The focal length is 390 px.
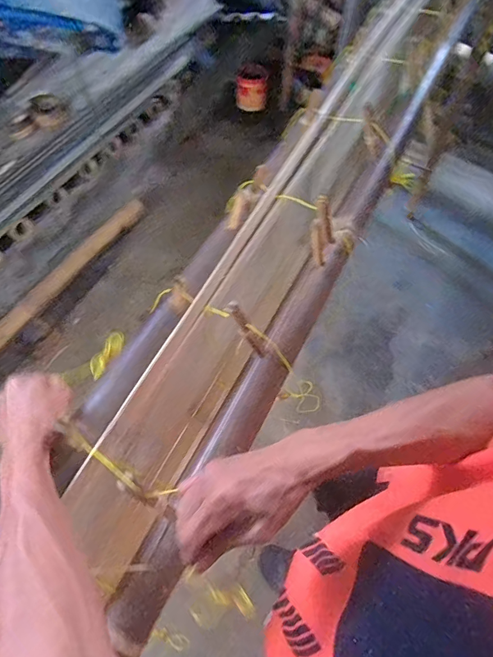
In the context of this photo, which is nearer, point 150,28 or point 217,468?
point 217,468

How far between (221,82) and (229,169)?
13.65 inches

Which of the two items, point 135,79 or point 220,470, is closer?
point 220,470

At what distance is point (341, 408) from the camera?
4.309 feet

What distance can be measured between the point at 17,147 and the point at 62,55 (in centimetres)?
28.5

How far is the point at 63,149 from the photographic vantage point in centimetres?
123.8

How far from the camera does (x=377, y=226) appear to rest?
1.547 metres

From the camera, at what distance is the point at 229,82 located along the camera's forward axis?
1.695 meters

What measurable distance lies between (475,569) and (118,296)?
50.99 inches

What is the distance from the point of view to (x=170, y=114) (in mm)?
1553

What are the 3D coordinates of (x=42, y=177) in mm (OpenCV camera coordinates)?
(-642, -476, 1239)

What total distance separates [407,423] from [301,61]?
1939mm

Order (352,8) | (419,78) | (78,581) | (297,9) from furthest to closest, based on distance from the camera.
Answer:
(297,9) → (352,8) → (419,78) → (78,581)

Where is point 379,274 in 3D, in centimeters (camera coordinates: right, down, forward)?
(53.7, -21.6, 158.0)

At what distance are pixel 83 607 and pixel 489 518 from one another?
0.266 meters

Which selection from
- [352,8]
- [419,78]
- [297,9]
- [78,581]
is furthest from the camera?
[297,9]

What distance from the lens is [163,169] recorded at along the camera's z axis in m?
1.601

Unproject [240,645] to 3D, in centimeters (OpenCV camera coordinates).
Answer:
(-0.9, 41.9, 51.9)

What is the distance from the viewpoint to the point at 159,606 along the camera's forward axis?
1.152ft

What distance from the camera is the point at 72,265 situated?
1.432 meters

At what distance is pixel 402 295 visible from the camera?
157.5 centimetres

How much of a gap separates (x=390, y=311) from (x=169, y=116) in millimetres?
1145
